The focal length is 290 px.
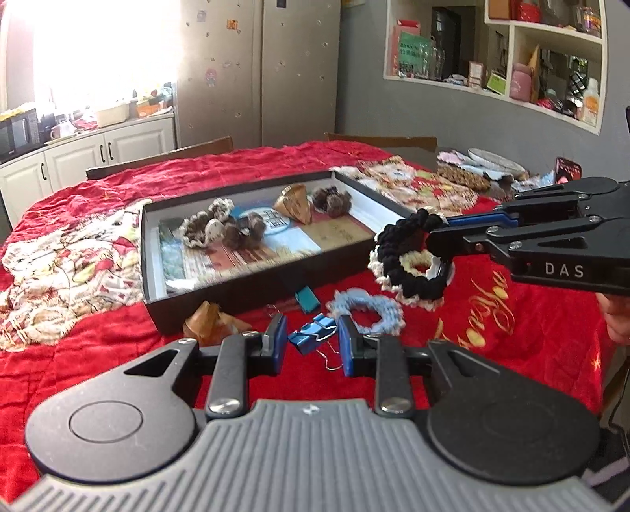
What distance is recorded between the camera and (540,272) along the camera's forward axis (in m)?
0.109

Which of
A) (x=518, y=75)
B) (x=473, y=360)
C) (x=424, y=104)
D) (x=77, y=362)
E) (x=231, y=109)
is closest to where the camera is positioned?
(x=473, y=360)

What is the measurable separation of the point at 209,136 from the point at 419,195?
4.035ft

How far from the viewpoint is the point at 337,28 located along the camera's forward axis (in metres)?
1.359

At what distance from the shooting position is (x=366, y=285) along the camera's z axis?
0.301 meters

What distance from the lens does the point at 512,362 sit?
0.677ft

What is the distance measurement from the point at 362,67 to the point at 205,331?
1682mm

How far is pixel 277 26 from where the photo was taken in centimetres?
121.4

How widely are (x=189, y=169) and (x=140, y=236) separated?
352 millimetres

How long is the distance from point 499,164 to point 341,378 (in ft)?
3.048

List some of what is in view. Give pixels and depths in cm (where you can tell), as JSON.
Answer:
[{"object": "cream scrunchie", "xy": [417, 264]}, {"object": "teal binder clip", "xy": [307, 297], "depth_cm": 27.3}, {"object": "black tray", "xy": [251, 283], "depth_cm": 24.8}, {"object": "brown paper-wrapped pyramid", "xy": [208, 320], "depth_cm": 19.8}, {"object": "red-clothed counter", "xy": [531, 314], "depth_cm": 25.0}, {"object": "blue binder clip", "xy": [310, 338]}]

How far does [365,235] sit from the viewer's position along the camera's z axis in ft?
1.231

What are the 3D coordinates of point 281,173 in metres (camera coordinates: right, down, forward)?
(-0.063, -0.157, 0.583)

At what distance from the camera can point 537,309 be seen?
25.5 cm

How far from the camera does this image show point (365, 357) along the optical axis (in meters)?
0.095

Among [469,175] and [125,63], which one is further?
[125,63]

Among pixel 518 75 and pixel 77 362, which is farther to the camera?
pixel 518 75

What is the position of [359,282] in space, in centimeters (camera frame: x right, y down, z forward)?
(5.0, 3.4, 30.4)
